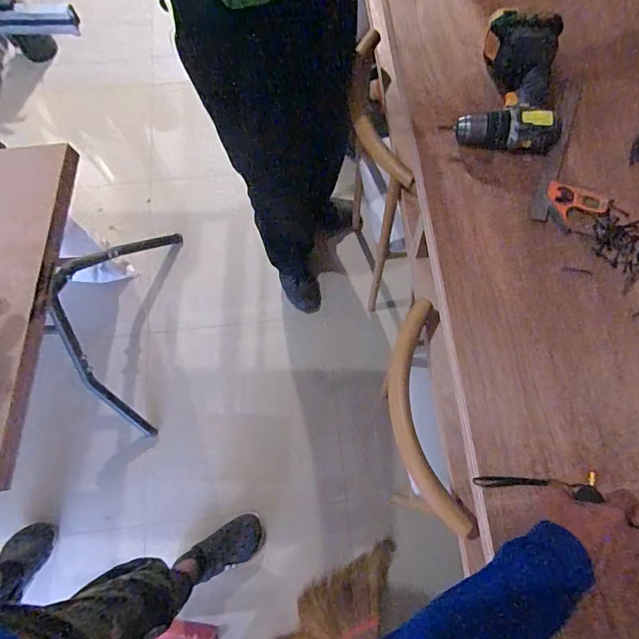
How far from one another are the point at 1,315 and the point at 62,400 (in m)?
1.087

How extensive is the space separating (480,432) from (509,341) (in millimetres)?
146

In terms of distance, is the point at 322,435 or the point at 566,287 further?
the point at 322,435

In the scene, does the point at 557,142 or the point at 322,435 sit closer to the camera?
the point at 557,142

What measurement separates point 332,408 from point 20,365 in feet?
3.704

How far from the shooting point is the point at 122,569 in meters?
0.814

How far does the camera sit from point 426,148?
0.735m

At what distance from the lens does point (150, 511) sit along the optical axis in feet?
4.376

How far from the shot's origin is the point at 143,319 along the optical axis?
151.9 cm

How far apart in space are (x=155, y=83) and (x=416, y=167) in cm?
144.7

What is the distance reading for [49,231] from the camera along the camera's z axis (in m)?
0.454

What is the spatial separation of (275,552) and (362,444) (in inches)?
16.53

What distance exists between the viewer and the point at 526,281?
0.655 m

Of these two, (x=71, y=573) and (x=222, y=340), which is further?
(x=222, y=340)

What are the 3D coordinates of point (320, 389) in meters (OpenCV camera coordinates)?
(0.006, 0.242, 1.490)

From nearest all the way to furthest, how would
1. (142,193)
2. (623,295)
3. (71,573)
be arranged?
(623,295)
(71,573)
(142,193)

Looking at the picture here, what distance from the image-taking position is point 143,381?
1472 mm

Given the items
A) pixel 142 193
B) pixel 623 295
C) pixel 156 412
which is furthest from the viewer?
pixel 142 193

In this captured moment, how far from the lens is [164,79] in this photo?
1959 millimetres

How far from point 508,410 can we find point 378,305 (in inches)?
35.91

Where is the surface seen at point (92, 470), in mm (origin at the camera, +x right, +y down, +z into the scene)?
(-686, 464, 1357)

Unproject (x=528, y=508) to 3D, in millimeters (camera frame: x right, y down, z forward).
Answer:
(273, 247, 536)

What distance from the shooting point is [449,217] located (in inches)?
27.92
